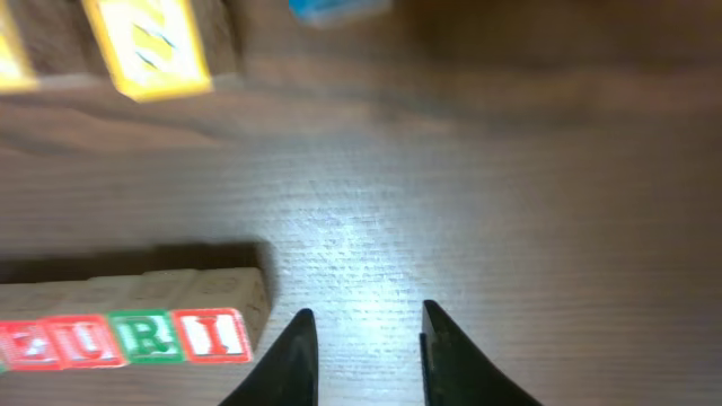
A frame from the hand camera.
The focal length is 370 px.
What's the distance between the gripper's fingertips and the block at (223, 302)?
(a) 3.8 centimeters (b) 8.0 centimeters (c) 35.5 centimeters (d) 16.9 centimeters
(b)
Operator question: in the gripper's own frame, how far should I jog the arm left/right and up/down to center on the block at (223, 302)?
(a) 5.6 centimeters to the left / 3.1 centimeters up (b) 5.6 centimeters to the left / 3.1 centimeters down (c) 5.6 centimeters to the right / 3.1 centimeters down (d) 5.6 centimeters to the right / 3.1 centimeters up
(b)
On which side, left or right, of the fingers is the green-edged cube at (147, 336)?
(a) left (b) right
(a)
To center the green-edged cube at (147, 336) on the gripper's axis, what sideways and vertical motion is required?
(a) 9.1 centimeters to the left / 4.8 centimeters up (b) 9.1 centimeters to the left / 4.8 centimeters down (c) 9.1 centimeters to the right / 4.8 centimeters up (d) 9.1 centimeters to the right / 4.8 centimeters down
(b)
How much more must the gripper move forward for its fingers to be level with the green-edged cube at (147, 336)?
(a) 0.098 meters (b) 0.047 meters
(b)
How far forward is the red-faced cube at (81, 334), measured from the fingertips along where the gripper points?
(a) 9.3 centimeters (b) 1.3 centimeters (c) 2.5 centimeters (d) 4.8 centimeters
(d)
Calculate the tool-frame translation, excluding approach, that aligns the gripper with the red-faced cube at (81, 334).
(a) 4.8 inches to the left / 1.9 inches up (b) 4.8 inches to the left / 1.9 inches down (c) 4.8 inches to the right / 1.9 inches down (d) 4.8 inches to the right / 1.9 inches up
(b)
